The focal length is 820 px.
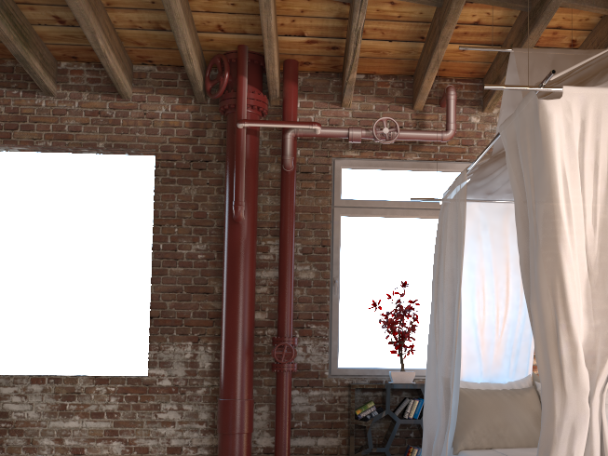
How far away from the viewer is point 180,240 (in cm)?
666

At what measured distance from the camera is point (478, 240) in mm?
5374

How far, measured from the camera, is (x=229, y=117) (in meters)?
6.55

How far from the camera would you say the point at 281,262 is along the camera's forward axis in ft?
21.0

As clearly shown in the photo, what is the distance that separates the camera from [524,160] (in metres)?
3.40

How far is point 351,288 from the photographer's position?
21.9ft

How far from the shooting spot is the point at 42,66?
256 inches

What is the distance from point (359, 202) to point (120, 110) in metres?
2.05

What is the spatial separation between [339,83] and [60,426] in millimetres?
3506

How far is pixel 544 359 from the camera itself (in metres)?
3.14

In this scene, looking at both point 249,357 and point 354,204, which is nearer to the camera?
point 249,357

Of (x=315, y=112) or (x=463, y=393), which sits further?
(x=315, y=112)

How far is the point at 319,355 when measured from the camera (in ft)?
21.4

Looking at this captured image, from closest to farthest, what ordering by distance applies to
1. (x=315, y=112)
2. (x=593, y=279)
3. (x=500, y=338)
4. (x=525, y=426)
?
(x=593, y=279) → (x=525, y=426) → (x=500, y=338) → (x=315, y=112)

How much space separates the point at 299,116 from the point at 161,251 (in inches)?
61.2

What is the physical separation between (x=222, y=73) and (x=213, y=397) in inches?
98.9

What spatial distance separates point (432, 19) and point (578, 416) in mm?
3622

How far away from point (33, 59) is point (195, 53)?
1183 millimetres

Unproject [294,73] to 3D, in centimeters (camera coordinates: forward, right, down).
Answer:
(664, -7, -121)

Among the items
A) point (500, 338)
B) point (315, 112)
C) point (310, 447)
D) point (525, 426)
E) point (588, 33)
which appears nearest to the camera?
point (525, 426)

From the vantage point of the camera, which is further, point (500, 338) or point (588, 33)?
point (588, 33)

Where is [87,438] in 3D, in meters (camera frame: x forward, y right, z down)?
(6.41, -1.67, 1.64)

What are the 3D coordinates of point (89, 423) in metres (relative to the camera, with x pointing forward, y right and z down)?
(6.43, -1.65, 1.52)
